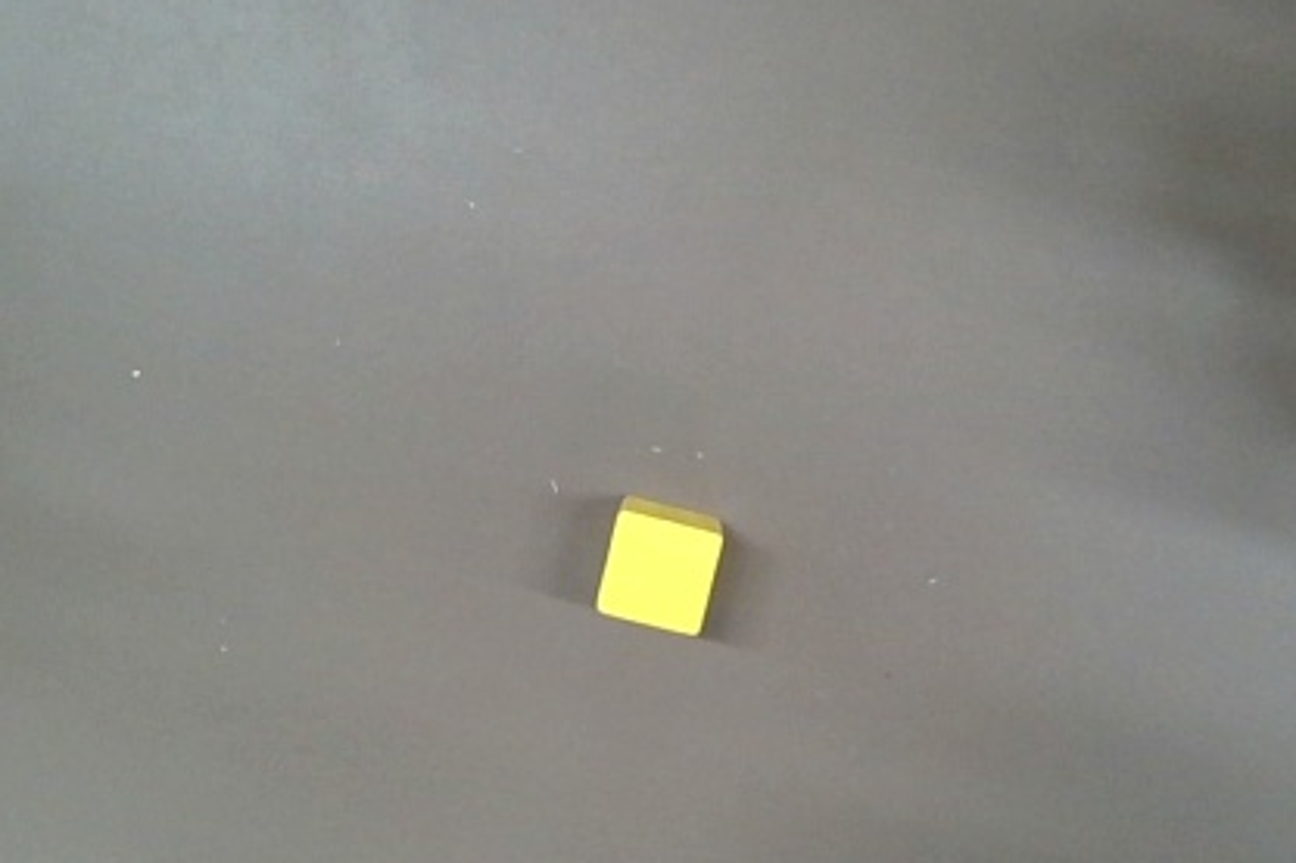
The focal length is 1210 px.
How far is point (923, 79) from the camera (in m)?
0.565
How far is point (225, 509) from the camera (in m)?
0.610
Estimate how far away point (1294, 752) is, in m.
0.596
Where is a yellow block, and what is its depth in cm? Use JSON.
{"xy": [665, 549], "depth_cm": 55.4}
